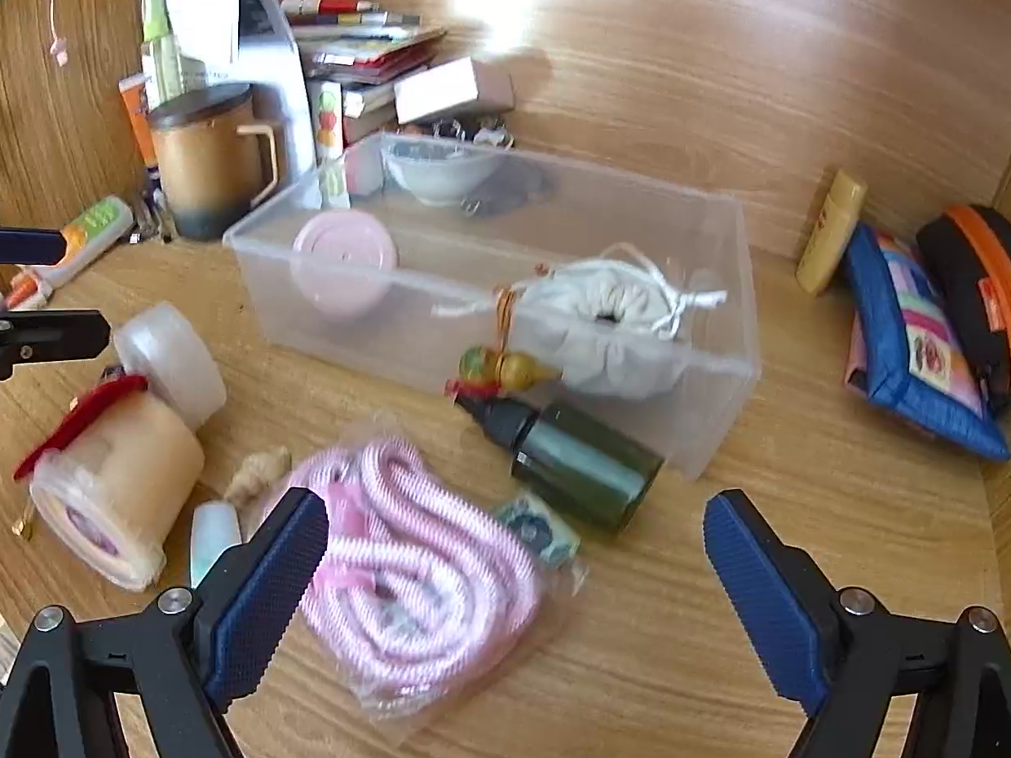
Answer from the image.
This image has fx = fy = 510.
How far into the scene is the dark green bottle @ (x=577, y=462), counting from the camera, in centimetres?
19.6 centimetres.
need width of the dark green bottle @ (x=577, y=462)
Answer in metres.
0.038 metres.
